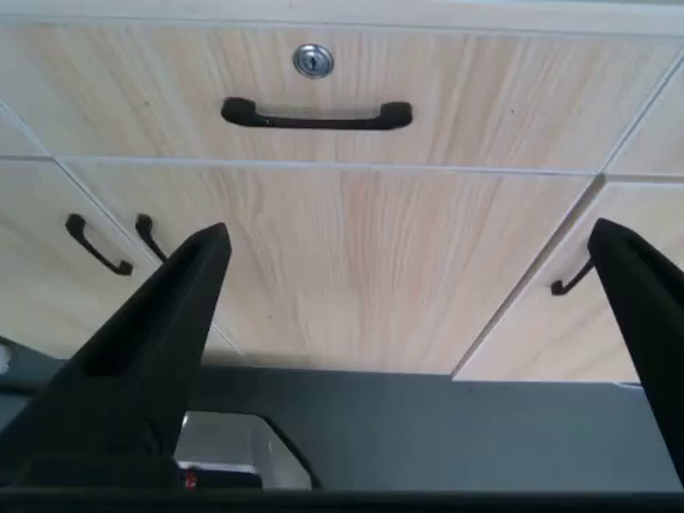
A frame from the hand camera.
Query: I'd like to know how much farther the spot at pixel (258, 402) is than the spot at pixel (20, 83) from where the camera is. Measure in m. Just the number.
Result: 0.770
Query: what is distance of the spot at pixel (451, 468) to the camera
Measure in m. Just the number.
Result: 1.022
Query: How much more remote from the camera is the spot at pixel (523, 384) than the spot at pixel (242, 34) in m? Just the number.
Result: 0.827
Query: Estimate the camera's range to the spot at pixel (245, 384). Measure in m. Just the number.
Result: 1.106
